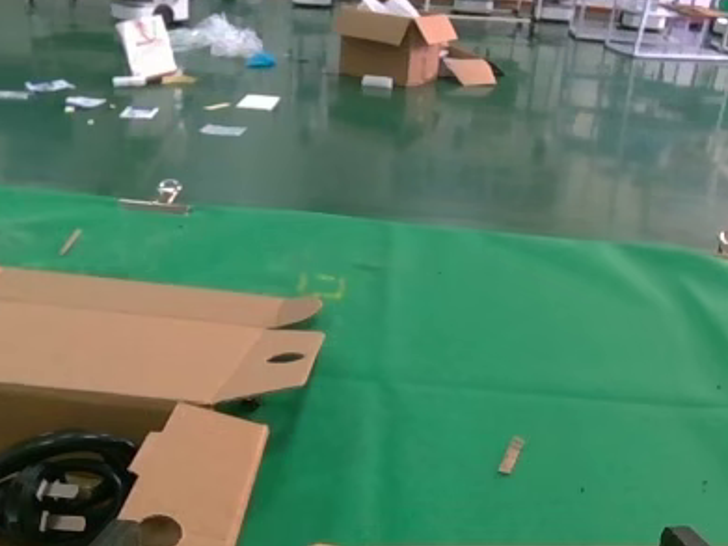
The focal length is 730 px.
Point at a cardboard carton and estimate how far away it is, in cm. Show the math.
Pixel: (391, 47)
Endpoints: (341, 44), (439, 52)
Size in the image = √((439 − 341)² + (52 − 44)²) = 98 px
Actual size ≈ 56.3 cm
Distance = focal length × actual size ÷ size in the image = 730 × 56.3 ÷ 98 = 419.4 cm
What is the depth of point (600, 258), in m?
0.695
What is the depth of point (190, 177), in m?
2.844
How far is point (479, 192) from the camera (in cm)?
286.2
